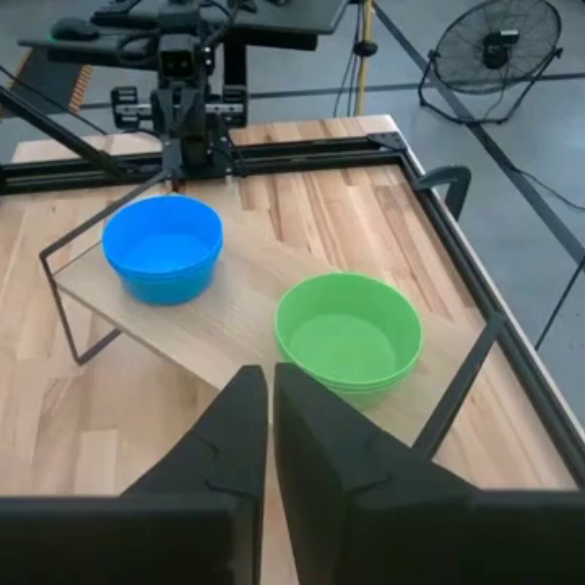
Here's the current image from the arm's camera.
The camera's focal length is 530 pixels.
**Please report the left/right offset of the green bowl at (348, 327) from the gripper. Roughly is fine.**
10 cm to the right

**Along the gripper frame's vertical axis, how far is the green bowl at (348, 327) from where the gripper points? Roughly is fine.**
14 cm down

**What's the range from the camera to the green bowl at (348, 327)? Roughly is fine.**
about 48 cm

